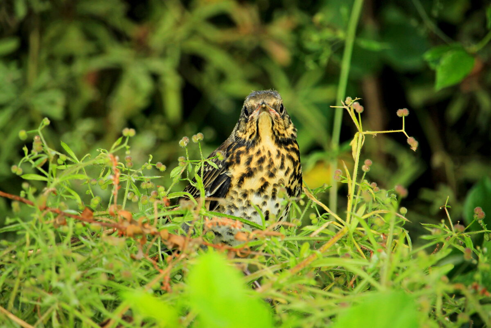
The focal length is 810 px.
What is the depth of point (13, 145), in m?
0.88
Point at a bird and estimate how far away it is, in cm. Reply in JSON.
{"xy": [253, 166], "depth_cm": 64.5}
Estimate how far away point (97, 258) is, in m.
0.44
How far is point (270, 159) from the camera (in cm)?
64.8
